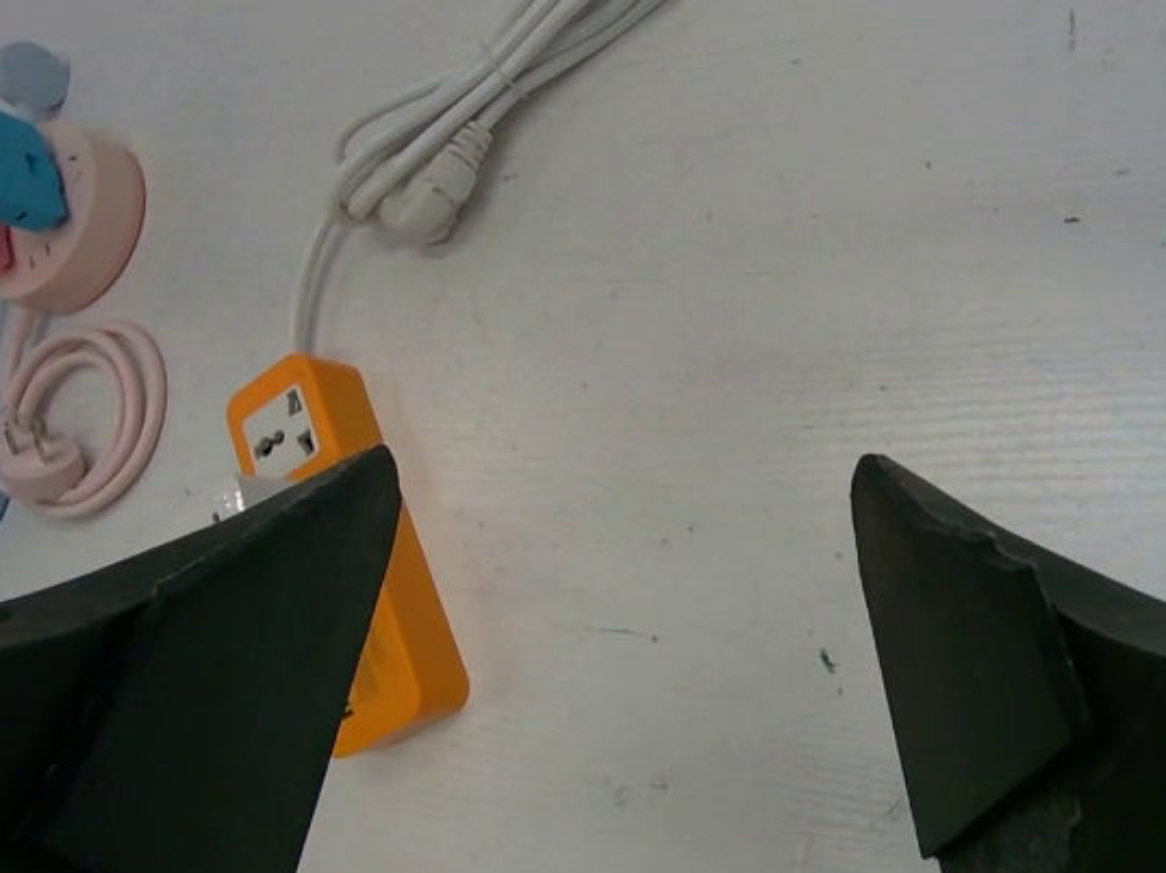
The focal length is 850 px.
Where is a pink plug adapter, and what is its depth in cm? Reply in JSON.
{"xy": [66, 266], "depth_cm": 43.3}
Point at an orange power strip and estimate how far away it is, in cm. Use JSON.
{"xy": [302, 418], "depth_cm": 34.5}
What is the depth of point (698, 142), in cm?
33.7
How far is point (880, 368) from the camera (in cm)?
29.3
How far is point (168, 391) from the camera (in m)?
0.42
